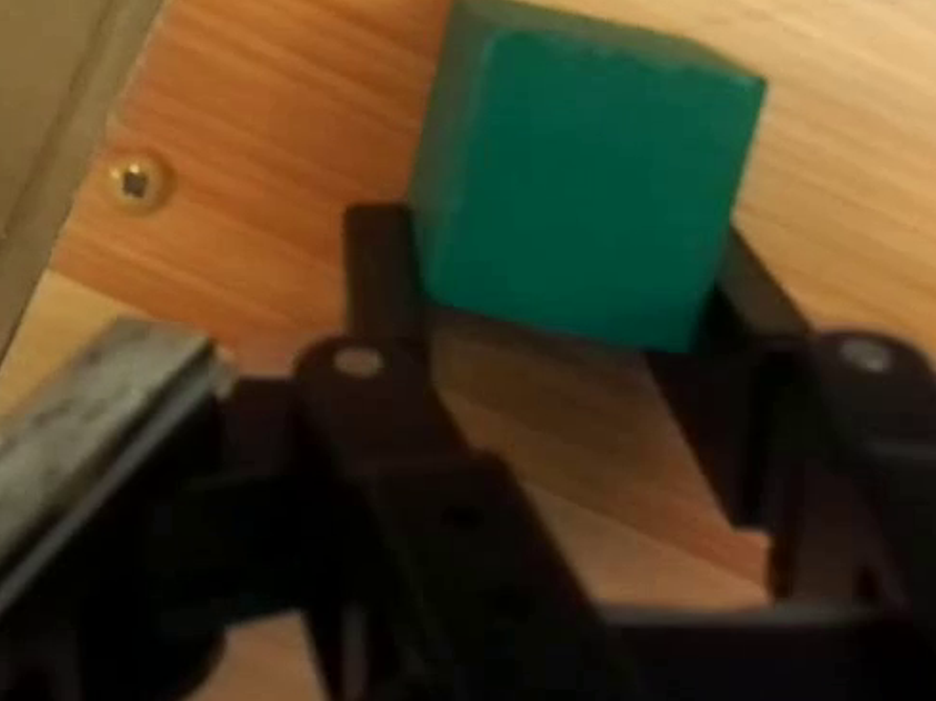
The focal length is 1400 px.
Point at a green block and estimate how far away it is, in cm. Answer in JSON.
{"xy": [588, 173], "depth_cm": 14.4}
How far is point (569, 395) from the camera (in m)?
0.173
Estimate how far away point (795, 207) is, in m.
0.172
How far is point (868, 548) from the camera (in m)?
0.099
